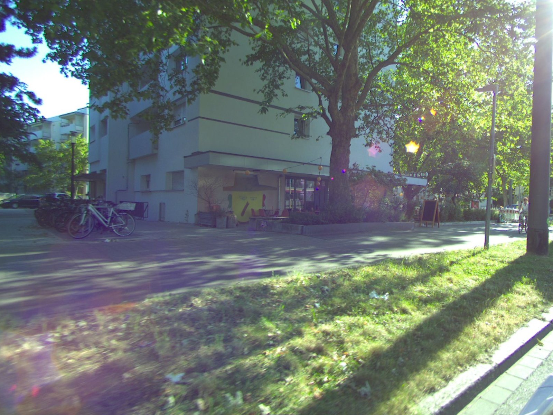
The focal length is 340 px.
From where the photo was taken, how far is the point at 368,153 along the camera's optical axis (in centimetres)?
2445

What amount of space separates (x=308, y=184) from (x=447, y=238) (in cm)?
1121

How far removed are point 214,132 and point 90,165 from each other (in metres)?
15.7

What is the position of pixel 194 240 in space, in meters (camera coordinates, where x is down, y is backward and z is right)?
(0.80, -8.66, -2.05)

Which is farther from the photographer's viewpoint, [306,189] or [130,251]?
[306,189]

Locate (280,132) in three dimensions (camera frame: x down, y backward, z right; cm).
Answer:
(-407, -1936, 26)

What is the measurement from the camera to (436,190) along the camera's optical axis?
20.8m

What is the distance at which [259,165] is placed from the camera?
1623 centimetres

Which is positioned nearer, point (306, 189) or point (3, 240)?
point (3, 240)

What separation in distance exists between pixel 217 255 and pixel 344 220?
22.4 ft

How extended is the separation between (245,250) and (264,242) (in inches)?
54.7

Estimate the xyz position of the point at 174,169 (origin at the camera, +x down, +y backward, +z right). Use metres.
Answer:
(-1.96, -18.45, -5.43)

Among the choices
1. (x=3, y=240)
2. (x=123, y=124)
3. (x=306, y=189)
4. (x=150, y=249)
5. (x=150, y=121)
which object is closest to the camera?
(x=150, y=249)

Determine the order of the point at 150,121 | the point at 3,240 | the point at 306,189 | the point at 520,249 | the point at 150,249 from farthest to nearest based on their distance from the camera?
the point at 306,189 → the point at 150,121 → the point at 520,249 → the point at 3,240 → the point at 150,249

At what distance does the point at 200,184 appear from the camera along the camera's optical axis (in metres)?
14.4

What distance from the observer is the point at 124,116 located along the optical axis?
30.2ft

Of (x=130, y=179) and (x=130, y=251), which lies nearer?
(x=130, y=251)

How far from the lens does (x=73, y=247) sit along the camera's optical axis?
708 cm

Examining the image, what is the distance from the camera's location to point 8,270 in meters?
5.10

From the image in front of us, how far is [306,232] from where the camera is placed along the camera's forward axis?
1107 centimetres

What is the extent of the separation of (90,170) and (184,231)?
799 inches

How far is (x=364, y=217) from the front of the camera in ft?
42.9

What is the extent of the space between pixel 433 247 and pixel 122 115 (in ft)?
29.5
